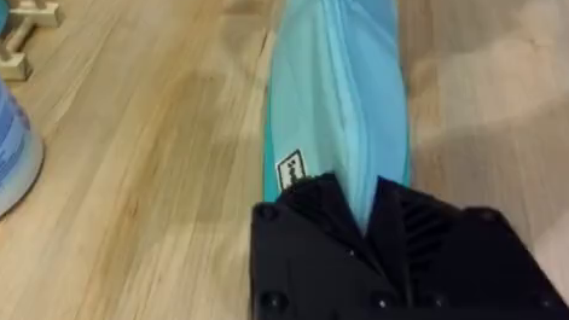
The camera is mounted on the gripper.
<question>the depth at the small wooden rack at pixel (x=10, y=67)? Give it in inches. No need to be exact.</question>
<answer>Roughly 13 in</answer>
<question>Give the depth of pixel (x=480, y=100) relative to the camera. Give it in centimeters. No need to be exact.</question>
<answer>Roughly 33 cm</answer>
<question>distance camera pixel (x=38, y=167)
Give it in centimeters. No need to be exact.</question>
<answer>Roughly 28 cm</answer>
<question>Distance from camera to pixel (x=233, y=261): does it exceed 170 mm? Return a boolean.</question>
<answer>True</answer>
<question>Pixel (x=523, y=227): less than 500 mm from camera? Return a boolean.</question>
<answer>True</answer>
